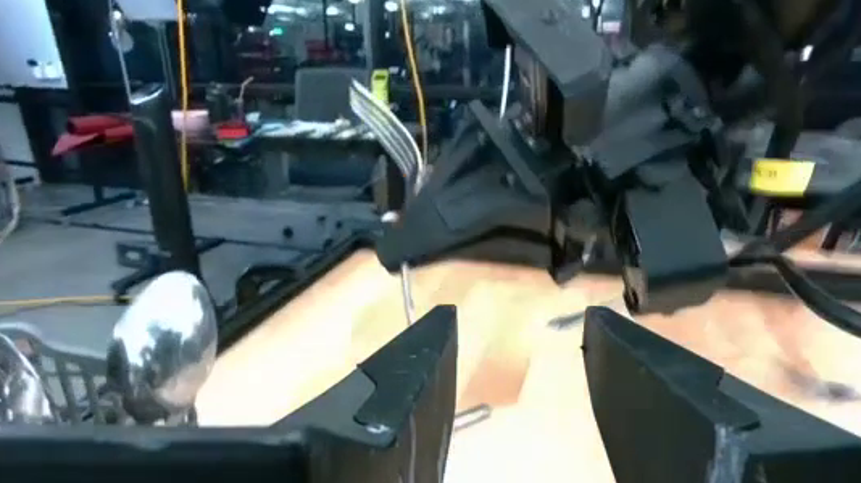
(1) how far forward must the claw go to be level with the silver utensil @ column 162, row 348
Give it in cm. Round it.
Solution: 9 centimeters
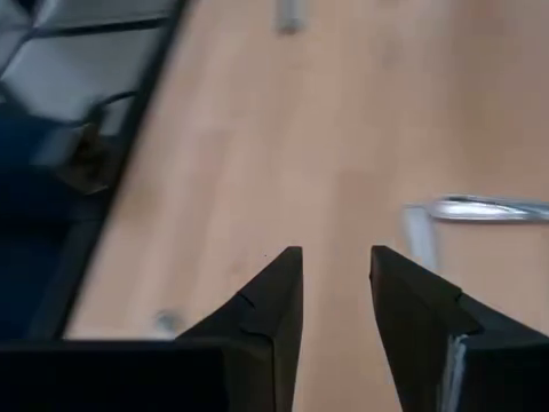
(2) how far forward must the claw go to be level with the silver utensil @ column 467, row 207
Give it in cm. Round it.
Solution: 14 centimeters
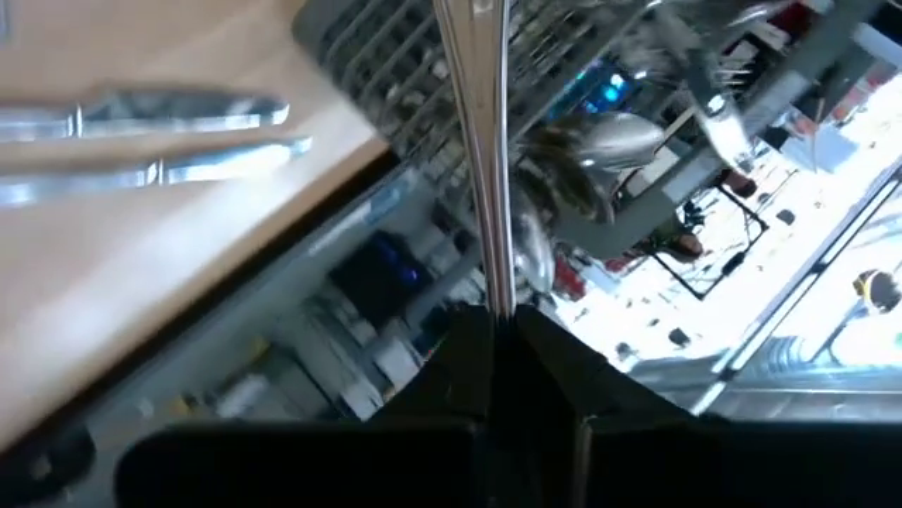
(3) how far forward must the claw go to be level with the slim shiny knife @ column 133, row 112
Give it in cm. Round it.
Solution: 12 centimeters
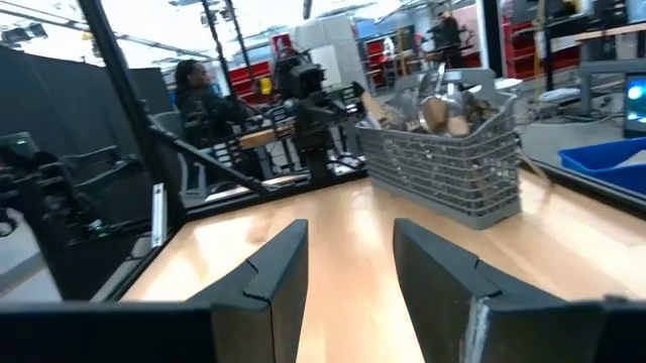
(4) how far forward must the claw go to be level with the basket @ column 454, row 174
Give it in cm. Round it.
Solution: 31 centimeters
